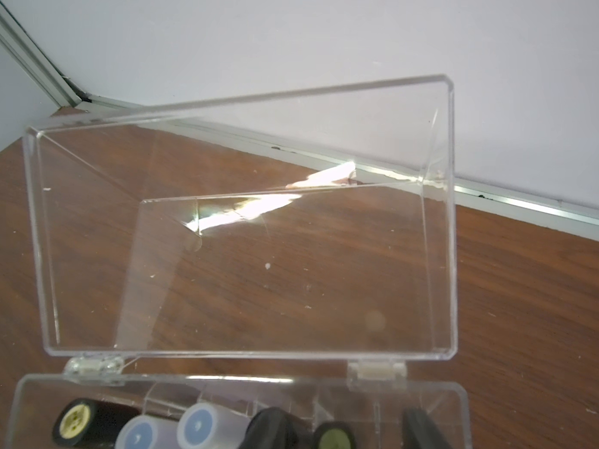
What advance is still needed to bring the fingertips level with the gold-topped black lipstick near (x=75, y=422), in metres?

0.021

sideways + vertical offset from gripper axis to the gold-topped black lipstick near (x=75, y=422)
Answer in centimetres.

left: 11.5 and down: 3.1

